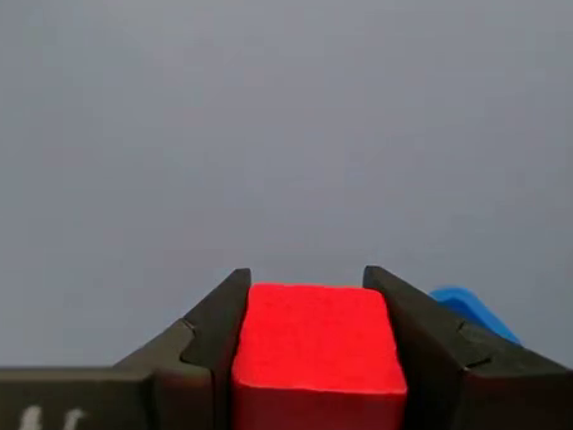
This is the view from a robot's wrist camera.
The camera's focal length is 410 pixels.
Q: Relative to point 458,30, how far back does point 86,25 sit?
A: 4.8 cm
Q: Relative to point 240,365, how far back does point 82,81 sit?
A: 22.4 cm
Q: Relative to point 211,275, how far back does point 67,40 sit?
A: 7.8 cm
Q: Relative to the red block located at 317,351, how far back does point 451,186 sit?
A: 14.9 cm
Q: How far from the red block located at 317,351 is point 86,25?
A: 33.3 cm
